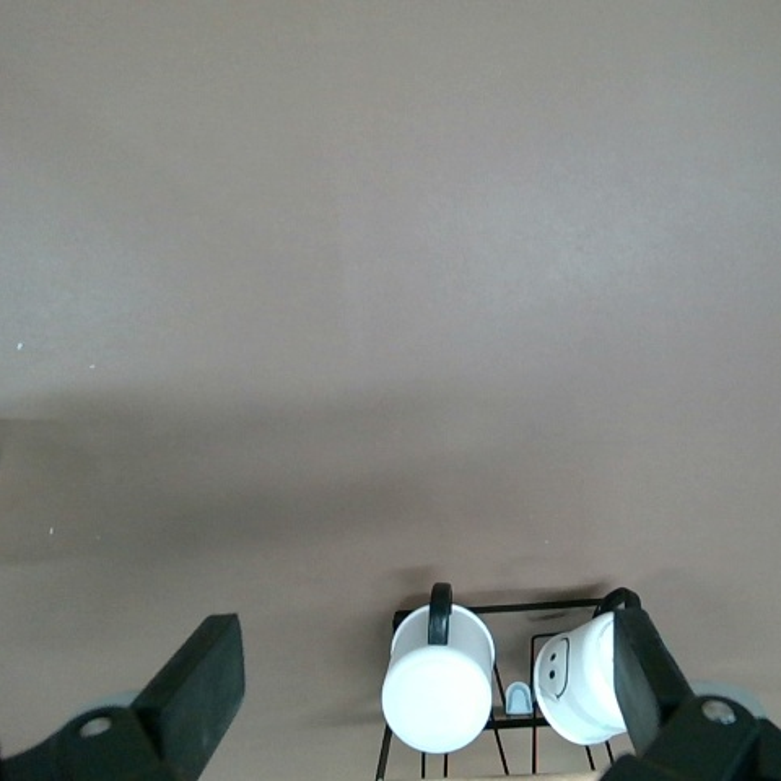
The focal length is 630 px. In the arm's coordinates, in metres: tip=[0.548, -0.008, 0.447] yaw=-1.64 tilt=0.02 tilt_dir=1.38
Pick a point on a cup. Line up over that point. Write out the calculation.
Cup: at (436, 698)
Going straight down, the gripper lands at: (464, 402)
Offset right in the image: about -0.022 m
Offset up in the image: about -0.216 m
Image right, in the arm's axes = (cos(yaw), sin(yaw)) = (cos(-1.64), sin(-1.64)) = (-0.069, -0.998)
Image up, in the arm's axes = (-sin(yaw), cos(yaw)) = (0.998, -0.069)
Move = offset right * image right + offset up * image up = -0.022 * (-0.069, -0.998) + (-0.216) * (0.998, -0.069) = (-0.214, 0.037) m
Target = tip + move = (0.548, -0.008) + (-0.214, 0.037) = (0.334, 0.029) m
Distance to move = sqrt((-0.214)^2 + 0.037^2) = 0.217 m
Lined up to begin with (within 0.02 m)? 0.217 >= 0.02, so no
